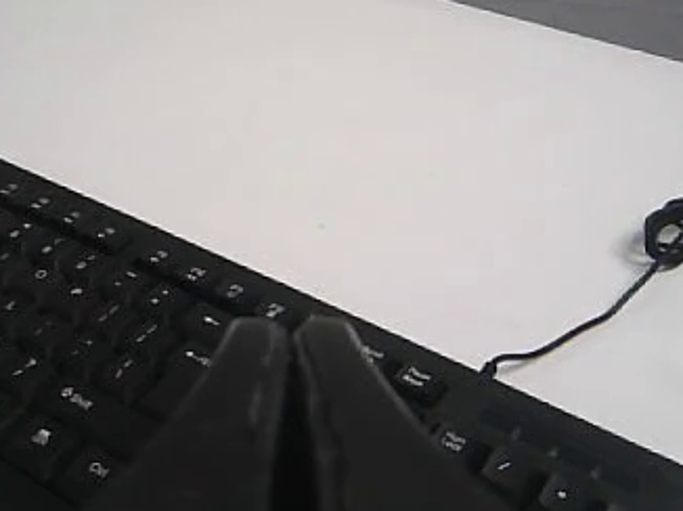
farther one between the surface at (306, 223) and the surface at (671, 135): The surface at (671, 135)
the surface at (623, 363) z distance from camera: 0.428 metres
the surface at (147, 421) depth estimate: 0.345 metres
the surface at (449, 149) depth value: 0.559 metres
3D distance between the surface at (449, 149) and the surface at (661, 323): 0.157 metres
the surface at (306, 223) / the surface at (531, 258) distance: 0.104 metres
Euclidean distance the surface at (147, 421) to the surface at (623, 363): 0.195 metres
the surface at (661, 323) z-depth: 0.451 metres
